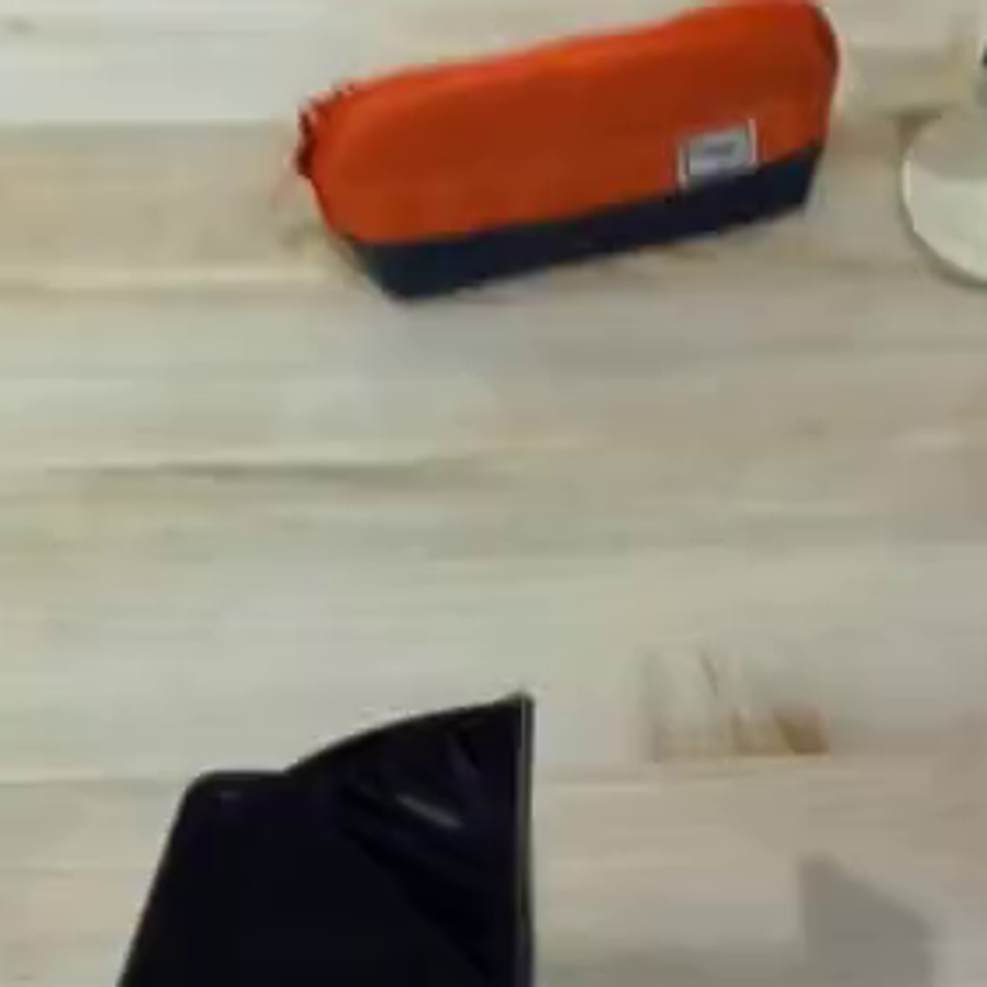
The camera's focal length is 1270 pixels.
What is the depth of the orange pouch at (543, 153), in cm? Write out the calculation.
Physical size: about 22.9 cm
Edge pixels: (321, 202), (831, 92)
Apparent size = sqrt((831 - 321)^2 + (202 - 92)^2) = 522 px
Depth = focal length * physical size / apparent size = 1270 * 22.9 / 522 = 55.7 cm
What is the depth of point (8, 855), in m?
0.505
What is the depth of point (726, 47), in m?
0.525
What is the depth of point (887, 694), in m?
0.527
